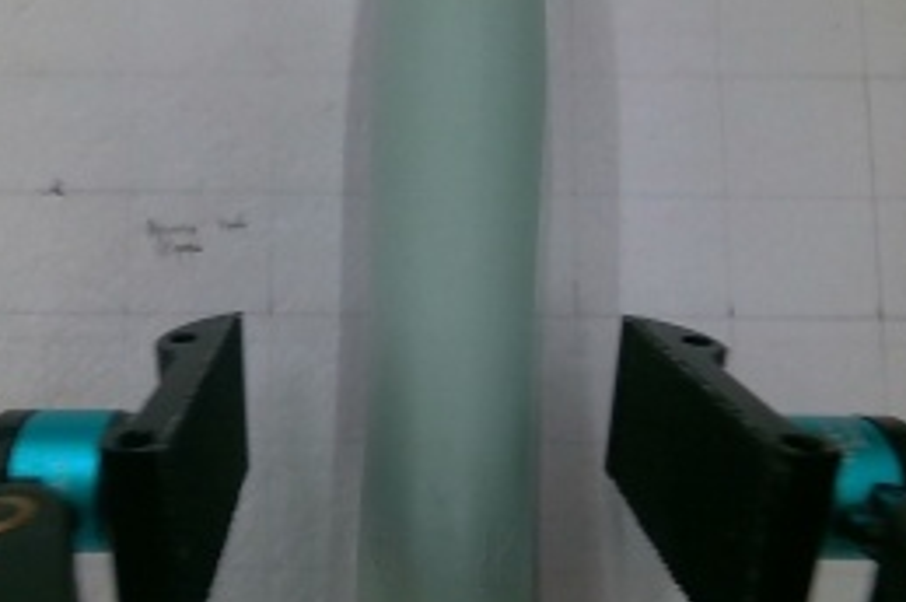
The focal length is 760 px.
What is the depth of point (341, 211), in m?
0.12
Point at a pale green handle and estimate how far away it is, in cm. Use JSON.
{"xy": [446, 554], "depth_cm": 9.3}
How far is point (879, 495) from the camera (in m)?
0.07
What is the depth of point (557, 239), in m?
0.12
